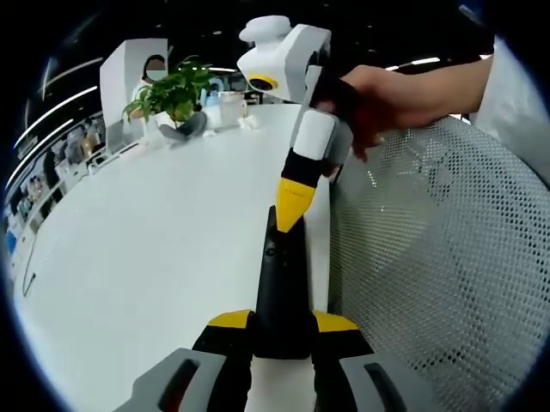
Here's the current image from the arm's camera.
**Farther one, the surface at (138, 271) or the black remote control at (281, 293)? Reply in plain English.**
From the camera's viewpoint, the farther of the surface at (138, 271) and the black remote control at (281, 293) is the surface at (138, 271).

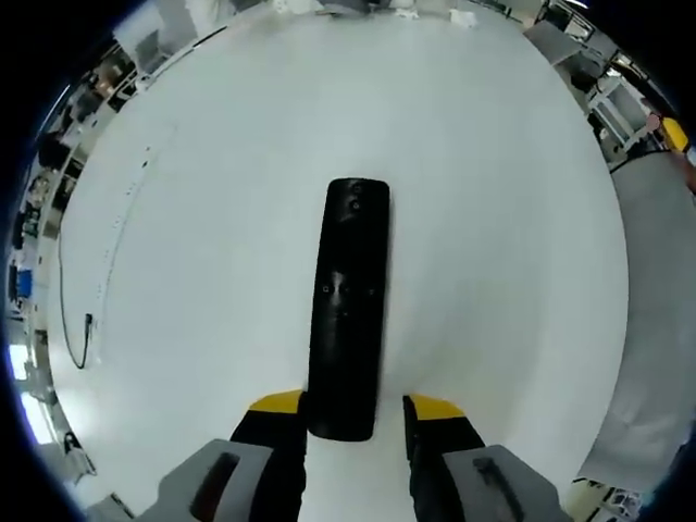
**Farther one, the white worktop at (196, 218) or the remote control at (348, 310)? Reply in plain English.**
From the camera's viewpoint, the farther of the white worktop at (196, 218) and the remote control at (348, 310) is the white worktop.

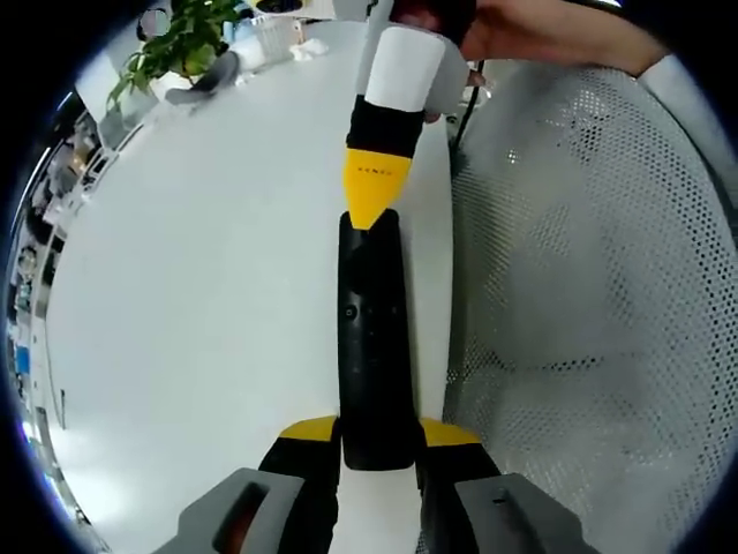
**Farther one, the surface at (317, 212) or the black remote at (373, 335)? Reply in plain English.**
From the camera's viewpoint, the farther of the surface at (317, 212) and the black remote at (373, 335) is the surface at (317, 212).

